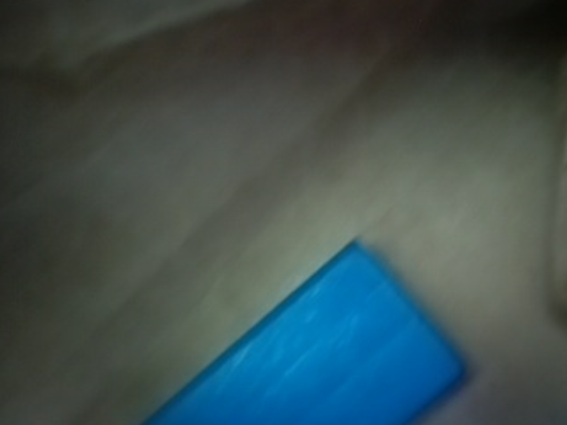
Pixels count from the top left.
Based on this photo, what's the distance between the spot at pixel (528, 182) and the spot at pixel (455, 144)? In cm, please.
about 1.6cm
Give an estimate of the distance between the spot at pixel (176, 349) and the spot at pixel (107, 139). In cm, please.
about 4.4cm
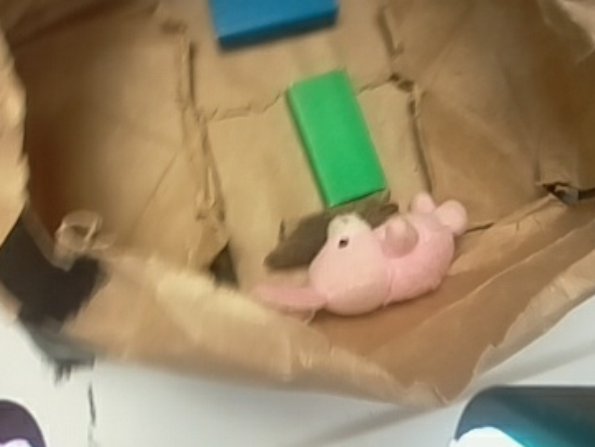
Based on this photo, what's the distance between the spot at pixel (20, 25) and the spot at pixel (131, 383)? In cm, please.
about 18.3cm
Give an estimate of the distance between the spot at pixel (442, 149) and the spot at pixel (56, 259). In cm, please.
about 19.8cm
